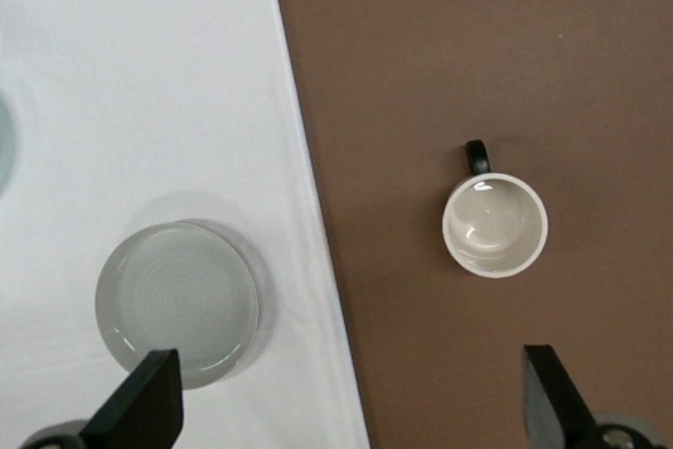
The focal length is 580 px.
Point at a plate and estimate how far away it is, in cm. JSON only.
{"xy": [175, 286], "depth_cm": 63.5}
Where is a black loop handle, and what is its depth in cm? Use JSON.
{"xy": [479, 162], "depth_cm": 57.5}
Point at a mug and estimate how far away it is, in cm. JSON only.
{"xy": [495, 217], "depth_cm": 60.4}
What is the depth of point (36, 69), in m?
0.65
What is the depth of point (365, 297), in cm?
62.3
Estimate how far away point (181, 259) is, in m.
0.63
